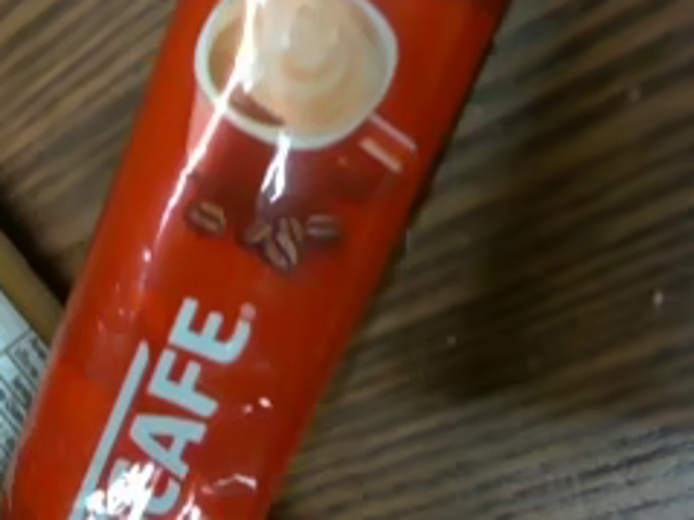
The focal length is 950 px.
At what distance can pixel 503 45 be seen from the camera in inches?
4.23

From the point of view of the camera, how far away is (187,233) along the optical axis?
0.303 feet

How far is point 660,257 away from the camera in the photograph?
0.111m

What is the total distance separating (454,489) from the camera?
12.6cm

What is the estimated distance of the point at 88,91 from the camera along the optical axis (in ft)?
0.393

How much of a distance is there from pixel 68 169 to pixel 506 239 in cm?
5.7

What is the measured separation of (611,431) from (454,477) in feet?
0.064

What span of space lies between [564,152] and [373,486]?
50 mm

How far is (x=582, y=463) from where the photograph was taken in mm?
121

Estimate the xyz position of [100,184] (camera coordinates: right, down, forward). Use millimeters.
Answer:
(-33, -10, 124)

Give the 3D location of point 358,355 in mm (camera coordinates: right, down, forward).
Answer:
(1, 12, 123)

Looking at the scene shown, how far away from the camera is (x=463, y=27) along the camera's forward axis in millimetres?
91

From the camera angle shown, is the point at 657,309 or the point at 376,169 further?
the point at 657,309

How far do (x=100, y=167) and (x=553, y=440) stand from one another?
66 mm

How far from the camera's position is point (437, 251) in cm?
11.6

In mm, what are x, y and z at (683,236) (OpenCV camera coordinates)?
(34, -3, 110)

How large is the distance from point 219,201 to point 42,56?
45 millimetres

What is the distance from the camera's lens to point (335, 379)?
125 millimetres

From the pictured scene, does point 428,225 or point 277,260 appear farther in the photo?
point 428,225
